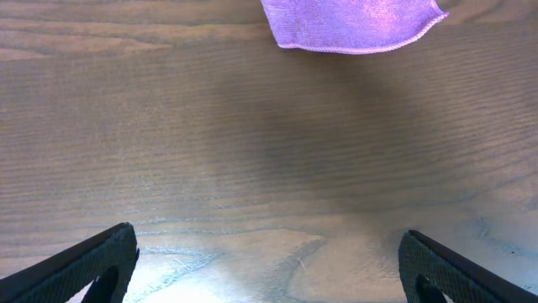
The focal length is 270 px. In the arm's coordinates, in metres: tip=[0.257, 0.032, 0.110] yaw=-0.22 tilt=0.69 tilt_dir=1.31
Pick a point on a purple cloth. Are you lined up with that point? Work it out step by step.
Purple cloth: pixel (346, 26)
Where the gripper would land if lowered vertically: (261, 236)
Offset right in the picture ≈ 0.070 m
Offset up in the picture ≈ 0.174 m
Picture right, in the arm's axes = (cos(yaw), sin(yaw)) = (cos(-0.22), sin(-0.22)) = (0.976, -0.218)
Picture up, in the arm's axes = (-sin(yaw), cos(yaw)) = (0.218, 0.976)
Move = offset right · picture right + offset up · picture up = 0.070 · (0.976, -0.218) + 0.174 · (0.218, 0.976) = (0.106, 0.155) m
Goal = tip + move = (0.257, 0.032) + (0.106, 0.155) = (0.363, 0.187) m
Length of the move = √(0.106² + 0.155²) = 0.188 m
Lined up (within 0.02 m)? 0.188 ≥ 0.02, so no
